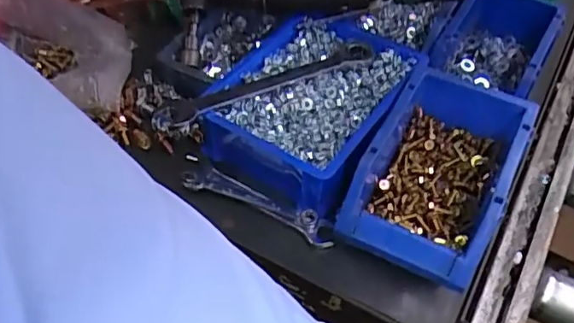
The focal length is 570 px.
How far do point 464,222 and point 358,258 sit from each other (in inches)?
3.64

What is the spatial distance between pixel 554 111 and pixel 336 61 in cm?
25.1

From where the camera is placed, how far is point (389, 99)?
51.5 cm

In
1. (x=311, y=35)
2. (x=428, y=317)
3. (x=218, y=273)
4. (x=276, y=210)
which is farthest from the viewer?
(x=311, y=35)

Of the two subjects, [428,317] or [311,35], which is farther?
[311,35]

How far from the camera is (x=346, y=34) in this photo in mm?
597

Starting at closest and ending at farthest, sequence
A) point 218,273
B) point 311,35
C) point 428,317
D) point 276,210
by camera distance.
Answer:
point 218,273, point 428,317, point 276,210, point 311,35

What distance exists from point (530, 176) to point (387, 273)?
19.4cm

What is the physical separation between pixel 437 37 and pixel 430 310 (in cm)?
27.4

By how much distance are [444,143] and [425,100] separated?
45 millimetres

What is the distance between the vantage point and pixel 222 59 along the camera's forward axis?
604mm

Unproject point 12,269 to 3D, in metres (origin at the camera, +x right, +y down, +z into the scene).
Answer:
(-0.069, 0.027, 0.142)

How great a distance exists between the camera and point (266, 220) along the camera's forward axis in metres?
0.508

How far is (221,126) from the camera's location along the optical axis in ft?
1.672

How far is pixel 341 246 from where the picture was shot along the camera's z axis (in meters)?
0.485

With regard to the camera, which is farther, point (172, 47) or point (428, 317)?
point (172, 47)

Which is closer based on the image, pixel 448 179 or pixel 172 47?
pixel 448 179

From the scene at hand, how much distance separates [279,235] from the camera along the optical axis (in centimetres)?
50.5

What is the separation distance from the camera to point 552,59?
654 millimetres

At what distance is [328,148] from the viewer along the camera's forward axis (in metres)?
0.497

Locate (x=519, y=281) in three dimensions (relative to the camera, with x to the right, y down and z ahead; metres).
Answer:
(0.197, 0.102, 0.486)

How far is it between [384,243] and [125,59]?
1.023 ft

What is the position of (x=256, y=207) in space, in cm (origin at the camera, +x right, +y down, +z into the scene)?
(-2.7, 4.1, 50.7)
